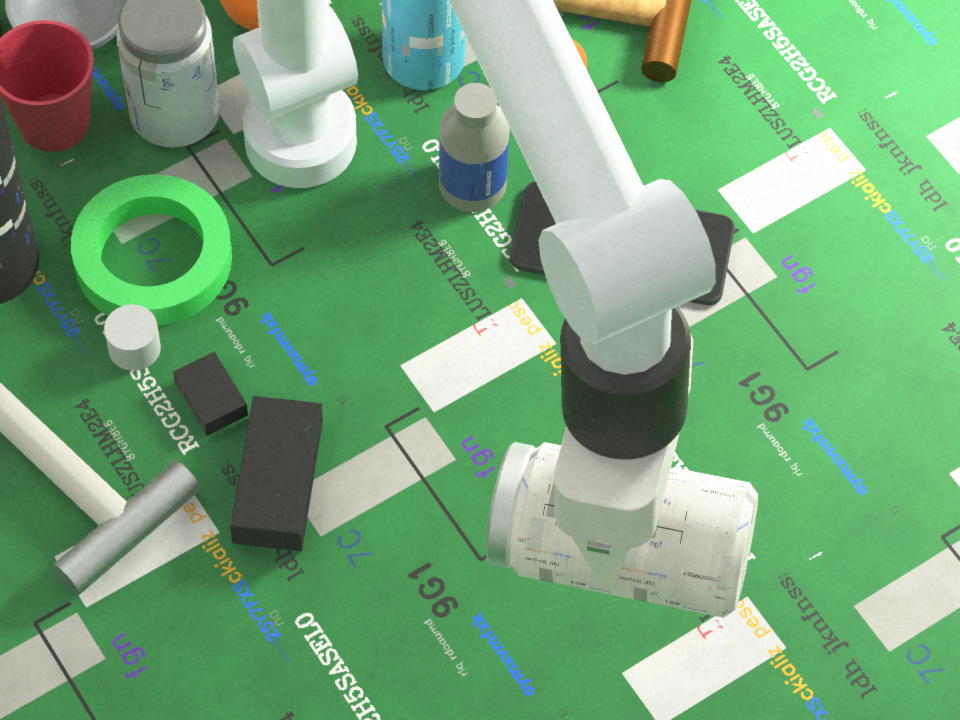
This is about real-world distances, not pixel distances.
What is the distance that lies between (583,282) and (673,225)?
5.5 centimetres

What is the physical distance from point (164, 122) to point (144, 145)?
0.043 metres

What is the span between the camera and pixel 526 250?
1882 millimetres

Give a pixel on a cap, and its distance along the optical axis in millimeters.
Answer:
(132, 337), 1815 millimeters

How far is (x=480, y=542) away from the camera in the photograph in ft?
5.831

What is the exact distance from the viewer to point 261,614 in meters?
1.748

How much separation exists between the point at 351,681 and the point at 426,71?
477 mm

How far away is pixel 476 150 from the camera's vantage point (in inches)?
72.44

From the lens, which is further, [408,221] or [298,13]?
[408,221]

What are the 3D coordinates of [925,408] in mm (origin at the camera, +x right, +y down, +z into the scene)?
(315, 34, 1836)

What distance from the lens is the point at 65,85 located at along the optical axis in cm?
193.6

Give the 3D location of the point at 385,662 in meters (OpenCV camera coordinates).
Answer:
(-0.063, 0.202, 1.733)

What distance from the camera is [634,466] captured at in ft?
4.671

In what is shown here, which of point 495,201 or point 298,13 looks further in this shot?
point 495,201

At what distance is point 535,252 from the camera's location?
188.2 cm

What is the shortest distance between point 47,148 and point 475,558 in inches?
17.93

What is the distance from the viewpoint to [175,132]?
190.5 centimetres

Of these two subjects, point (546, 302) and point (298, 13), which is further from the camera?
point (546, 302)
